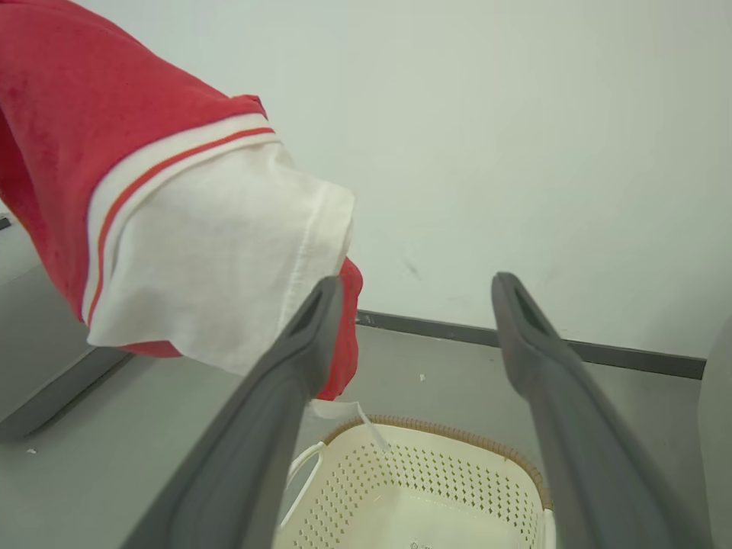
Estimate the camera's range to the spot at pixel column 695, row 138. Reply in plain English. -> The depth of the spot at pixel column 695, row 138 is 0.370 metres.
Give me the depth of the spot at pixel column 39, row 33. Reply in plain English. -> From the viewpoint of this photo, the spot at pixel column 39, row 33 is 0.140 metres away.
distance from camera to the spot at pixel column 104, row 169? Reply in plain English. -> The spot at pixel column 104, row 169 has a depth from the camera of 0.141 metres.
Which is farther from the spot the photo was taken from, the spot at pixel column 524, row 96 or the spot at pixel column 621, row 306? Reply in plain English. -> Seen from the camera, of the spot at pixel column 524, row 96 and the spot at pixel column 621, row 306 the further one is the spot at pixel column 621, row 306.
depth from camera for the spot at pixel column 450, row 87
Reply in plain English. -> Relative to the camera, the spot at pixel column 450, row 87 sits at a depth of 0.480 metres.
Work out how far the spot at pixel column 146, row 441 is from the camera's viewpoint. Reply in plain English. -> The spot at pixel column 146, row 441 lies at roughly 0.776 metres from the camera.
